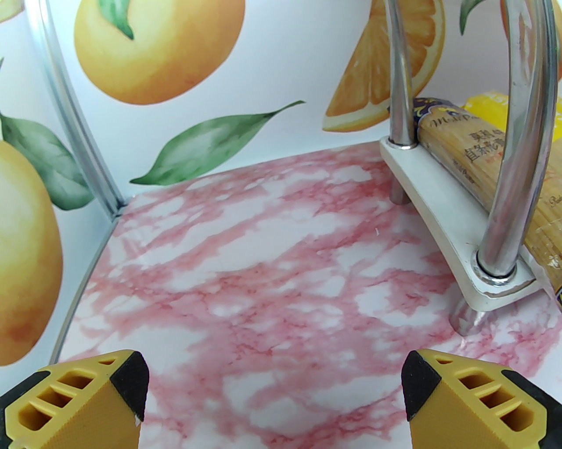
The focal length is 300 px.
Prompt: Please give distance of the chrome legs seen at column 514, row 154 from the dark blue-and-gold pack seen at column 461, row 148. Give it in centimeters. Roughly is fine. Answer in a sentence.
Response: The Euclidean distance from the chrome legs seen at column 514, row 154 to the dark blue-and-gold pack seen at column 461, row 148 measures 10 centimetres.

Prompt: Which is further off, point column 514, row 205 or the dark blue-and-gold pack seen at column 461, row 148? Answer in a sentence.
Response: In this photo, of point column 514, row 205 and the dark blue-and-gold pack seen at column 461, row 148, the more distant one is the dark blue-and-gold pack seen at column 461, row 148.

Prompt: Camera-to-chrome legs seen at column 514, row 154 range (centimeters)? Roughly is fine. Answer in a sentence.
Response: From where the picture was taken, the chrome legs seen at column 514, row 154 are about 8 centimetres away.

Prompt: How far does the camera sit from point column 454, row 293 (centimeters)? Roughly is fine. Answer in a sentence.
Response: Point column 454, row 293 is at a depth of 19 centimetres.

